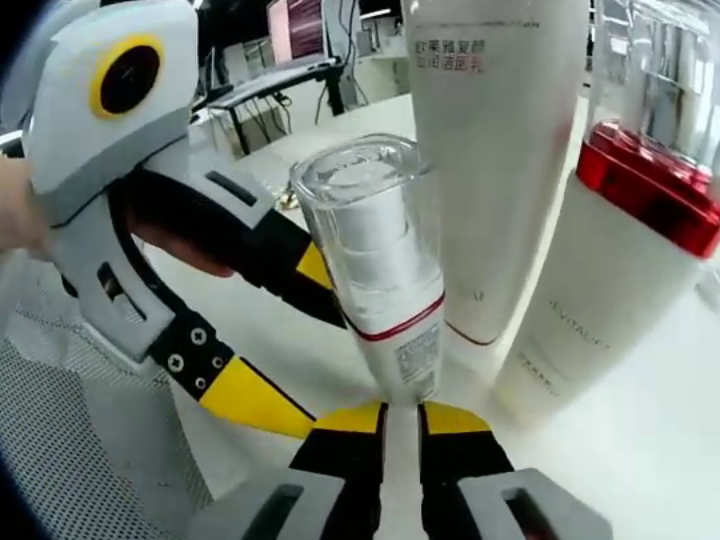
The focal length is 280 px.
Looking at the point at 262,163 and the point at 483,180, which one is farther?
the point at 262,163

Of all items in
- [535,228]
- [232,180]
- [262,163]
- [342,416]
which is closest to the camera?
[535,228]

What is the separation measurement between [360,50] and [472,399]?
14.317 feet

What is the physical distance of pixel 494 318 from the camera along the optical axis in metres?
0.100

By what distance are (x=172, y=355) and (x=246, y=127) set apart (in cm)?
177.4

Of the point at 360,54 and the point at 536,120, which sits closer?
the point at 536,120

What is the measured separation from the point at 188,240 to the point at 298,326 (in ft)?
0.322

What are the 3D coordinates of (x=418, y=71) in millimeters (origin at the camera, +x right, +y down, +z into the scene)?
(15, -57, 65)

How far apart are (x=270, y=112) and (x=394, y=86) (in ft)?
8.566

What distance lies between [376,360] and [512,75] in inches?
3.41

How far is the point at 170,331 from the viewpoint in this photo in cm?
7.8

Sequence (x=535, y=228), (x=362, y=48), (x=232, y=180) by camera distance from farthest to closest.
(x=362, y=48) > (x=232, y=180) > (x=535, y=228)

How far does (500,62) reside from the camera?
0.044 metres

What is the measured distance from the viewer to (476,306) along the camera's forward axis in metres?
0.100

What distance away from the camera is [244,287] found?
0.741ft

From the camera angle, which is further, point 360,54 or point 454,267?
point 360,54

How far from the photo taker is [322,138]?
46.8cm

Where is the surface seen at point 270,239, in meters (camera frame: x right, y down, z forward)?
(-0.037, -0.012, 0.110)

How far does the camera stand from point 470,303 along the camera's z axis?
0.101 meters

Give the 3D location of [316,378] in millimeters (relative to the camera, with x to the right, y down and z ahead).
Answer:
(-27, 63, 156)

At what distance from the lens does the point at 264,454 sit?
127 millimetres

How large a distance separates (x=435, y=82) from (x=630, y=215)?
58mm

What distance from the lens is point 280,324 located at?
189 mm
